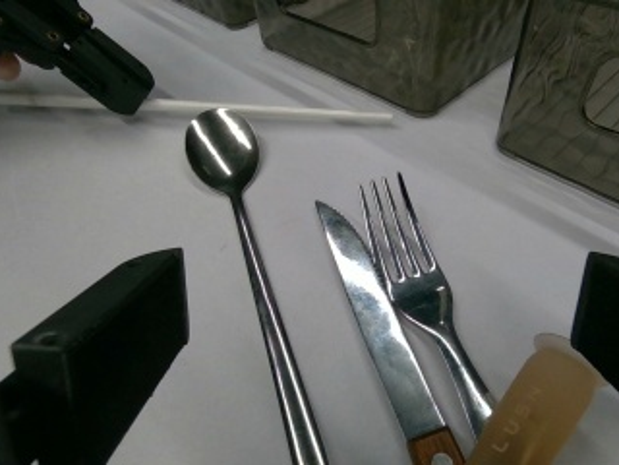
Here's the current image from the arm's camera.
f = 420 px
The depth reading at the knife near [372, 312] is fifteen centimetres.
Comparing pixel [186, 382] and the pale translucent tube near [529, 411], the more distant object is pixel [186, 382].
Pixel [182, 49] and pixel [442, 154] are twenty-two centimetres apart.
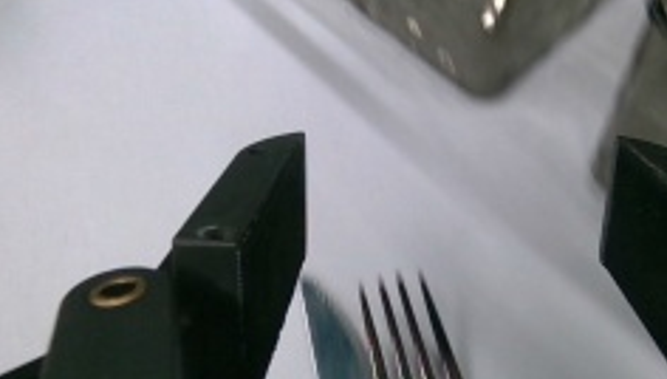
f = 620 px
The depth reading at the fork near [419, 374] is seventeen centimetres.
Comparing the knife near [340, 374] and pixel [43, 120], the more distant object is pixel [43, 120].
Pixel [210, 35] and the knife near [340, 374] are fourteen centimetres apart.
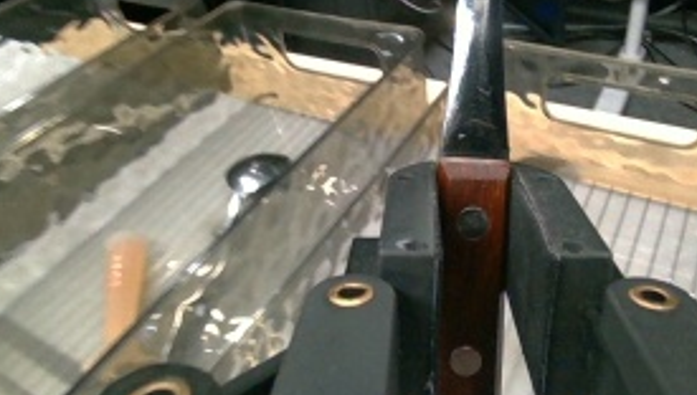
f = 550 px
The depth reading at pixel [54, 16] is forty-eight centimetres.
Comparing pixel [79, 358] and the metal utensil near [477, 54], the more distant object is pixel [79, 358].
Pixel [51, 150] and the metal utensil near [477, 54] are thirty-two centimetres apart.
